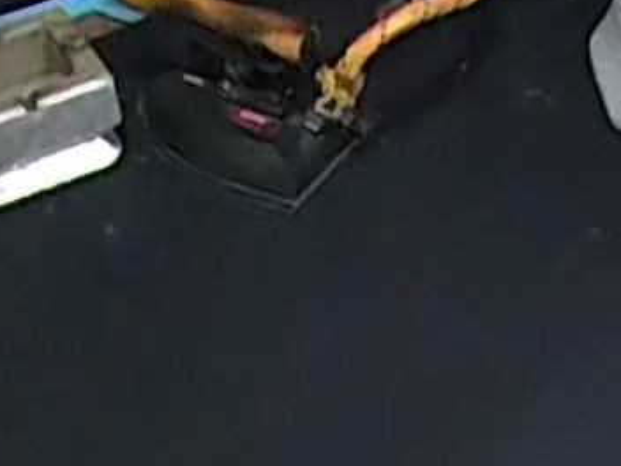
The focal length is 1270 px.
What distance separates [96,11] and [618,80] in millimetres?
492

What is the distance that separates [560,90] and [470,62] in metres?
0.08

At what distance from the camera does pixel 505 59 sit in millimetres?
1020

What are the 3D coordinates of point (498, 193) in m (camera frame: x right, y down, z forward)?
(0.144, -0.030, 0.968)

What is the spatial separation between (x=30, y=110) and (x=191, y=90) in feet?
0.42

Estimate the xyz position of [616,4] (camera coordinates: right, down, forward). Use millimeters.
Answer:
(250, -186, 1036)

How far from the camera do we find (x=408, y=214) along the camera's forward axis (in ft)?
3.17

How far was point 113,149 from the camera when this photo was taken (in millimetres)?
1003

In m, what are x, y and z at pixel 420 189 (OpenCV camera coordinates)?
(0.084, -0.033, 0.967)

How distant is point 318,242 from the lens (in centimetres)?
96.8

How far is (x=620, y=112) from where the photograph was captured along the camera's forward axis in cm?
99.6

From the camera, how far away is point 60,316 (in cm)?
98.1

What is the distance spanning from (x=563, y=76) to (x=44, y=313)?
1.471 feet

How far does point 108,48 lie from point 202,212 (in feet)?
0.52

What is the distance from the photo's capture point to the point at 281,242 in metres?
0.97

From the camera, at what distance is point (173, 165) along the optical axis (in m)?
0.99

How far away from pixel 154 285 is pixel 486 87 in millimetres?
303

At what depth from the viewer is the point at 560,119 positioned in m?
1.01
